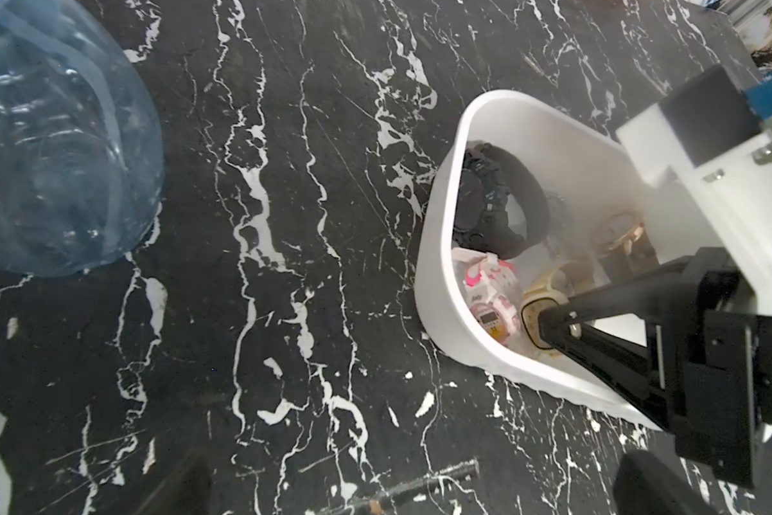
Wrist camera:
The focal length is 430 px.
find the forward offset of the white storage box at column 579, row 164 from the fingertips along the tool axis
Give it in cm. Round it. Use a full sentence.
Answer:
The forward distance from the fingertips along the approach axis to the white storage box at column 579, row 164 is 23 centimetres.
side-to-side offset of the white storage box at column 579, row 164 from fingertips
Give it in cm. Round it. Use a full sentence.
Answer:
To be in line with the white storage box at column 579, row 164, the fingertips should slide 12 centimetres right.
